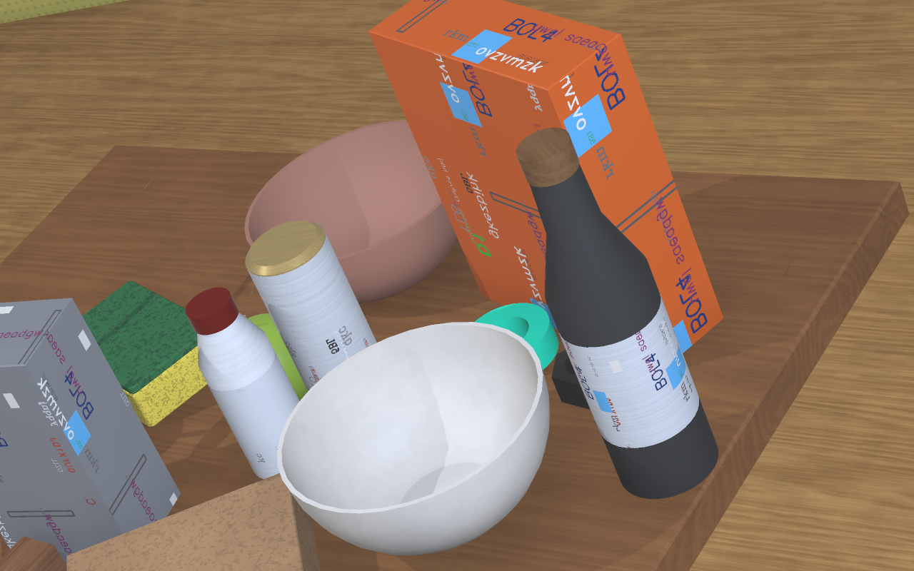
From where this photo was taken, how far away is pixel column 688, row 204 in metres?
It's 1.57 m away.
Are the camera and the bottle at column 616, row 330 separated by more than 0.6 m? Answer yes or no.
yes
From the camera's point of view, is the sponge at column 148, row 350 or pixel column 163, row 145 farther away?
I think pixel column 163, row 145.
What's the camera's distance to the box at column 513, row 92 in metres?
Close to 1.35 m.
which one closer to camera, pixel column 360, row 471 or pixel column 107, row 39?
Should be pixel column 360, row 471.
